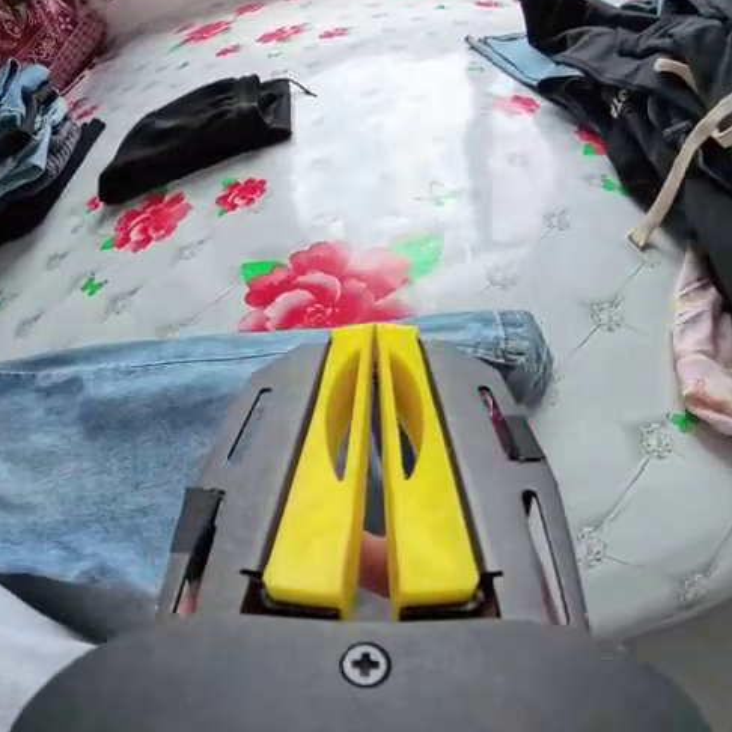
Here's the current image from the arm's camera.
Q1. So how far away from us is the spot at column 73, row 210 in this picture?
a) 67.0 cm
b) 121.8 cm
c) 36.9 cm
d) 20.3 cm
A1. a

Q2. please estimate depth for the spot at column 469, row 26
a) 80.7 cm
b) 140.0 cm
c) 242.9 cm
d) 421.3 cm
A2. a

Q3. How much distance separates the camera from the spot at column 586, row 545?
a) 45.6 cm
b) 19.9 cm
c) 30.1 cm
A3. c

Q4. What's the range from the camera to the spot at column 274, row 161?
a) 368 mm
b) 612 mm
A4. b

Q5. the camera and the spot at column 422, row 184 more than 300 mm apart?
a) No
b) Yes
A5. b

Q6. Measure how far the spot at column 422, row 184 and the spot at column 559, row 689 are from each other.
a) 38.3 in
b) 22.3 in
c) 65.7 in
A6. b

